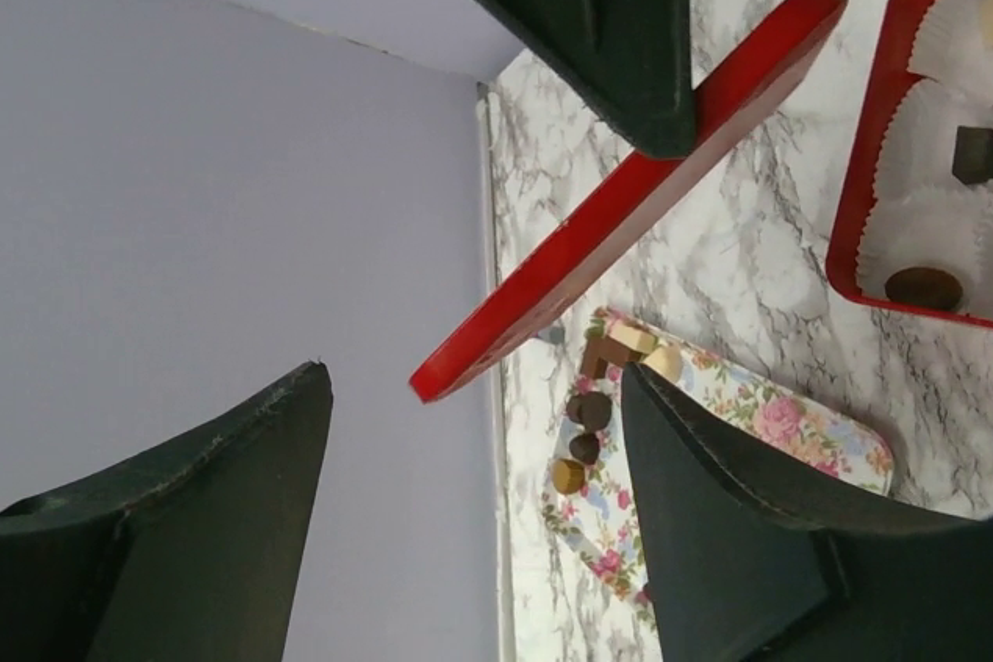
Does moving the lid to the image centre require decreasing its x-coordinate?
yes
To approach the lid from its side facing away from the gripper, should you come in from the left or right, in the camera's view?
right
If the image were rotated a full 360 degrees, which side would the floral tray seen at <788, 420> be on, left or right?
right
